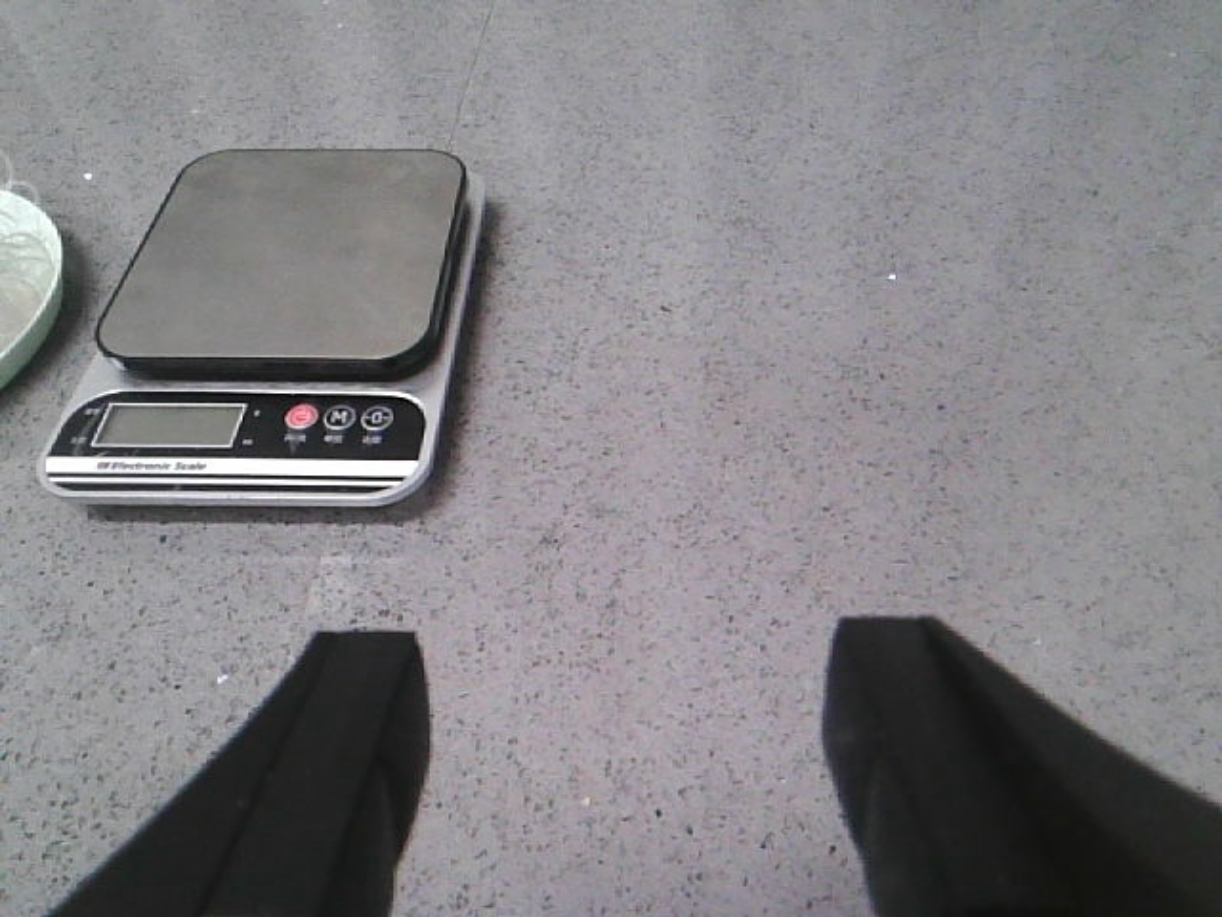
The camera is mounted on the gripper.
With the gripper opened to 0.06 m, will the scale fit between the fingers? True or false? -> False.
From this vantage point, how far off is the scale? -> 0.380 m.
